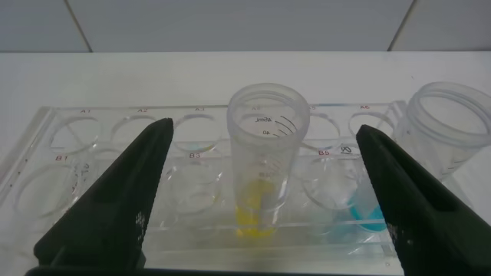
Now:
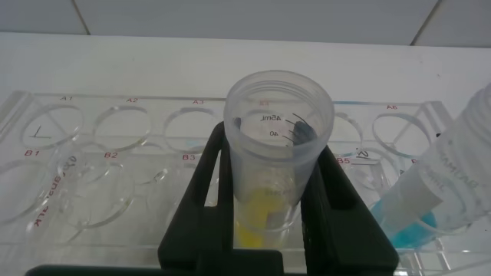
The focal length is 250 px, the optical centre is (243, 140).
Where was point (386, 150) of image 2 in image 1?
hidden
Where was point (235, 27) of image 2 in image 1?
[227, 42]
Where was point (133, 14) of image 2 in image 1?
[135, 32]
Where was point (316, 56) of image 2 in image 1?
[300, 65]
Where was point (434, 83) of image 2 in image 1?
[402, 85]
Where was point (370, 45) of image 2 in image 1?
[346, 54]
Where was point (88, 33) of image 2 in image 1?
[90, 50]
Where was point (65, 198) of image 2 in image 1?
hidden
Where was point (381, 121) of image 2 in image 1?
[358, 120]
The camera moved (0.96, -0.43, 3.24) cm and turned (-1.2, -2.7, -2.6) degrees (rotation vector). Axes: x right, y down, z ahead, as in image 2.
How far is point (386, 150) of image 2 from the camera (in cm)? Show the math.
Same point in image 1: hidden, so can't triangulate
Depth by eye ~ 21.1 cm
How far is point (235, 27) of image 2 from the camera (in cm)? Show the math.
Same point in image 1: (227, 42)
Lens distortion: small
Corrected for the turn = (227, 42) rotated by (1.2, 2.7, 2.6) degrees = (243, 36)
Parallax in y = 36 - 27 = 9 px, too small to triangulate
Depth by eye ~ 29.3 cm
